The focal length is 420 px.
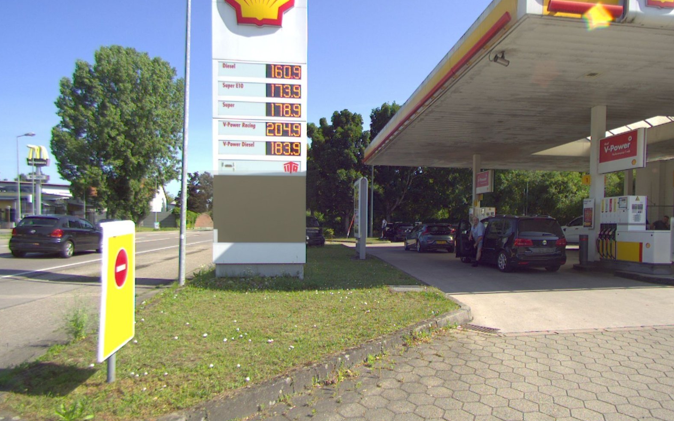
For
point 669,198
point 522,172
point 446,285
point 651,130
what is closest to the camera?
point 446,285

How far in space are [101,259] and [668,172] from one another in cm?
2577

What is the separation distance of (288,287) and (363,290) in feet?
4.35

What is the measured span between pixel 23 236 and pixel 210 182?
8.20 meters

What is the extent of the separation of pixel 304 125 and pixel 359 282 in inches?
150

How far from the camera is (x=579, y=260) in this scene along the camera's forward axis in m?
12.1

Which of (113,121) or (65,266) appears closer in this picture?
(65,266)

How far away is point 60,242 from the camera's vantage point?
47.7 feet

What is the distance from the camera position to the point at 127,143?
6019 cm

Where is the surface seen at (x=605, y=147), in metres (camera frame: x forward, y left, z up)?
(11.85, -7.76, 1.76)

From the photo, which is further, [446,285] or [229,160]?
[229,160]

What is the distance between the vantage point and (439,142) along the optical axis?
19.9m

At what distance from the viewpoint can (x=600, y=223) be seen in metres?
11.7

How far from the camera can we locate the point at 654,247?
1001 centimetres

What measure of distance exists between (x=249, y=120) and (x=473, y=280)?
5.92 meters

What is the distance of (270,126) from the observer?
30.9ft

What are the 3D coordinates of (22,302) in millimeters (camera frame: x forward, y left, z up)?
(6380, 4548, -1300)

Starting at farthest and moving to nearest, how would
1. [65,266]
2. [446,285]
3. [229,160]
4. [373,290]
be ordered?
1. [65,266]
2. [229,160]
3. [446,285]
4. [373,290]

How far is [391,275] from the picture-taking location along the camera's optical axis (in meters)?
8.63

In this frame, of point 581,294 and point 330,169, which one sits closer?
point 581,294

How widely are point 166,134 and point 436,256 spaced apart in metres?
59.9

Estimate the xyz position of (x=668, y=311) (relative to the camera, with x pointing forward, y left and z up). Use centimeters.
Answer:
(599, -499, -146)

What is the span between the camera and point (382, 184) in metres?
42.9
